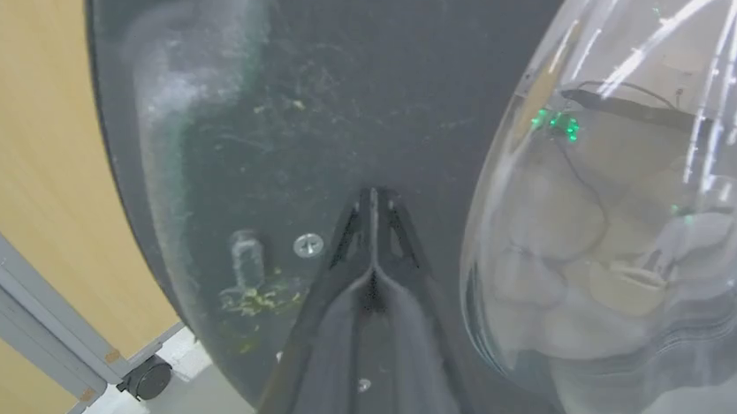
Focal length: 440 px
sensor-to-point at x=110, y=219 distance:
56.6 cm
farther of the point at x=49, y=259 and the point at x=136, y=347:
the point at x=136, y=347
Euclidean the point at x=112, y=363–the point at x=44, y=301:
17.1 cm
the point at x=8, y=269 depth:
51.7 cm
